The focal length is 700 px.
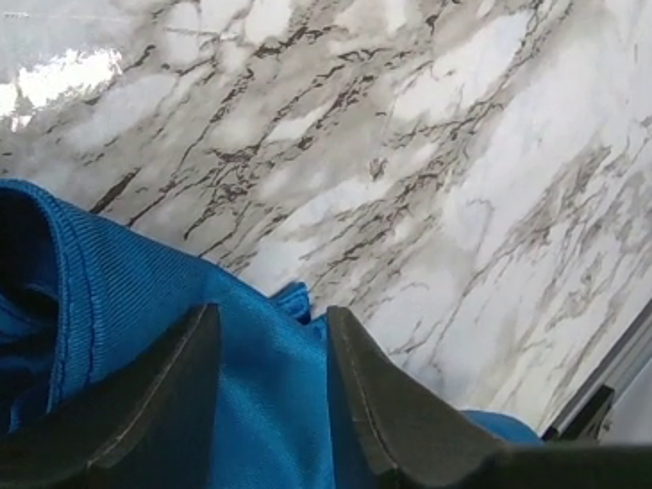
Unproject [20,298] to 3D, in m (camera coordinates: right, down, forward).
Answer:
(-0.047, 0.008, 0.106)

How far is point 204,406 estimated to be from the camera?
0.394ft

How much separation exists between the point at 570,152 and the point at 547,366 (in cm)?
15.5

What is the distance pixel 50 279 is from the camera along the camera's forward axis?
10.9 centimetres

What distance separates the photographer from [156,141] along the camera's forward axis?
0.438 feet

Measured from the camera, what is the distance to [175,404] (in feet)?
0.313

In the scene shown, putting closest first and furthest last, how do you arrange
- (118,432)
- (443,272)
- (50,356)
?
(118,432)
(50,356)
(443,272)

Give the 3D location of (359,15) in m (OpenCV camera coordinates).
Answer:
(0.008, -0.055, 0.167)

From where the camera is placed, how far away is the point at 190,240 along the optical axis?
0.494 ft

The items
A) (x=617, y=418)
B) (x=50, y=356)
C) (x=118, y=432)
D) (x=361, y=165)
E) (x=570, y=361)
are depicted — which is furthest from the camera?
(x=617, y=418)

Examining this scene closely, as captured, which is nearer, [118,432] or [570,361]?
[118,432]

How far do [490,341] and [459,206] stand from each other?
3.91 inches

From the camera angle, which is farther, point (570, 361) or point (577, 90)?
point (570, 361)

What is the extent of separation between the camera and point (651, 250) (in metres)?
0.523

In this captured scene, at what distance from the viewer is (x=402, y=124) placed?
0.199m

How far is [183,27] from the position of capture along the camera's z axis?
12.8 centimetres

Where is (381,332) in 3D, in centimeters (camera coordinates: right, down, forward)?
(1.8, 3.0, 23.6)

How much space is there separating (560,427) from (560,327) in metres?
0.134

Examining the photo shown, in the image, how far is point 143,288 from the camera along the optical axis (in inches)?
4.85

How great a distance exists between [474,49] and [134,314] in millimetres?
143

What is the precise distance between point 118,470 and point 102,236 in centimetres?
5.8
